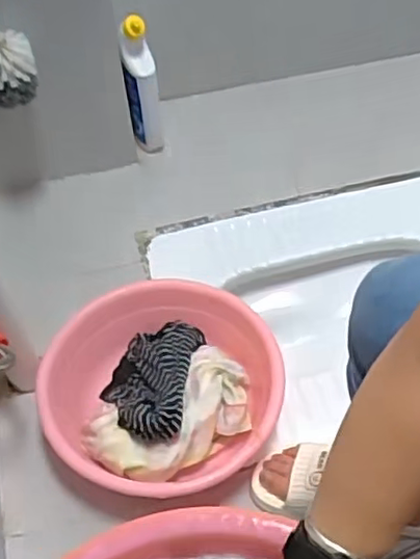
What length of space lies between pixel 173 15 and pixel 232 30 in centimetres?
10.6

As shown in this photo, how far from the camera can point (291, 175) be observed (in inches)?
53.23

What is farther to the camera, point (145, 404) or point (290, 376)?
point (290, 376)

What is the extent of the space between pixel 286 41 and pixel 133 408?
0.723 m

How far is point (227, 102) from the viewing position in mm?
1254

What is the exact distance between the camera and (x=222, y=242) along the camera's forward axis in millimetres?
1099

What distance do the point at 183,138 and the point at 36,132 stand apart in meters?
0.260

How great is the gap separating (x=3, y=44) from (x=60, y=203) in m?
0.326

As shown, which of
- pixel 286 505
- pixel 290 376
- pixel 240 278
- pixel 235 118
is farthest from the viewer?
pixel 235 118

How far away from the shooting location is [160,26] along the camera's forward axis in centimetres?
110.5

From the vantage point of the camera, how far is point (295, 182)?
1.363m

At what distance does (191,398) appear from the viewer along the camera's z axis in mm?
796

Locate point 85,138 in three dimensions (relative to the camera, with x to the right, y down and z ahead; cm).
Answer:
(-20.2, -22.4, 112.8)

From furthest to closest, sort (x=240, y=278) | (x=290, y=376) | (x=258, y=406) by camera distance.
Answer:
(x=240, y=278)
(x=290, y=376)
(x=258, y=406)

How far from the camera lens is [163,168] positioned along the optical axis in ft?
4.000

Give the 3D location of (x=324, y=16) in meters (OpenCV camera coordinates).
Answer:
(0.187, -0.419, 1.135)

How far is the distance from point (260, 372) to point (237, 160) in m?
0.550

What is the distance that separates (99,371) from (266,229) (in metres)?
0.365

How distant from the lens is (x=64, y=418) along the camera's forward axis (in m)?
0.963

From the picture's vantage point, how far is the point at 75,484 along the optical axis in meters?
0.790

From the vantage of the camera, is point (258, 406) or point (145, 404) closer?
point (145, 404)

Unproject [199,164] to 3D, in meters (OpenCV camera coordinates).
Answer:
(-0.019, -0.205, 1.257)

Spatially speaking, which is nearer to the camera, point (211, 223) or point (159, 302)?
point (159, 302)
